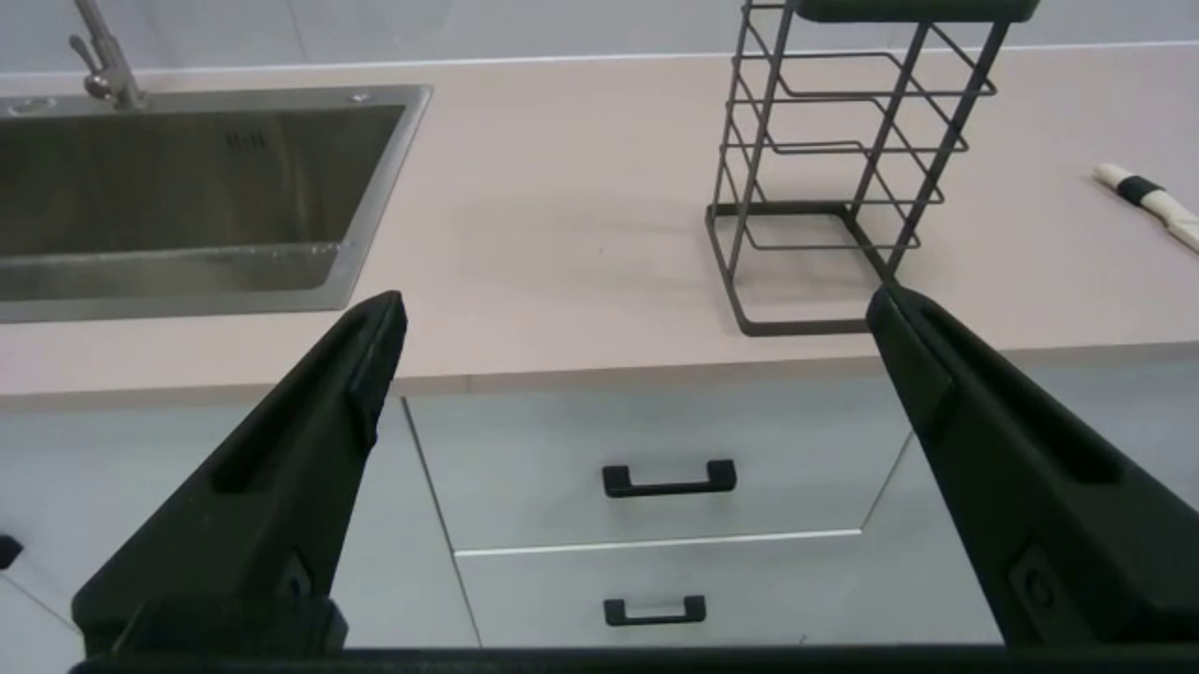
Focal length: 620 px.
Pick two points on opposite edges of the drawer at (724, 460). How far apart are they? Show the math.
Real size: about 34.8 cm
Edges: (429, 474), (897, 453)
Size in the image = sqrt((897 - 429)^2 + (474 - 453)^2) = 468 px
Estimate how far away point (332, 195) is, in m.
0.704
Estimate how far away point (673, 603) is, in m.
0.601
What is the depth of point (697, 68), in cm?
78.0
